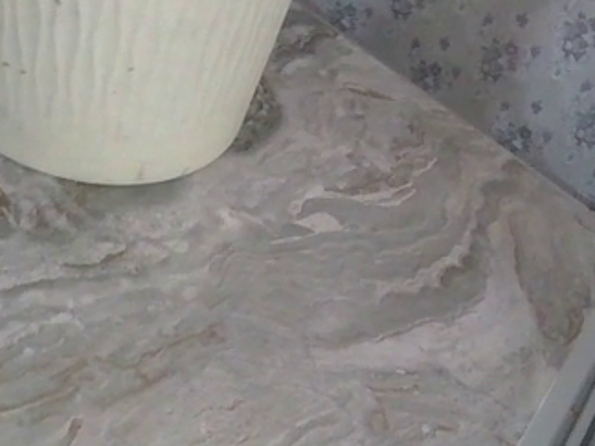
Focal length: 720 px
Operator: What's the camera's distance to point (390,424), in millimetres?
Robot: 430 mm
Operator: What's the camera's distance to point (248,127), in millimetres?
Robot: 580 mm
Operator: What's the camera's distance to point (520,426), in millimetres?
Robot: 456 mm
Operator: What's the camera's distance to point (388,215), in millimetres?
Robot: 560 mm
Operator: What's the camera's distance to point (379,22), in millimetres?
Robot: 784 mm
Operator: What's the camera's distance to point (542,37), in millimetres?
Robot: 684 mm
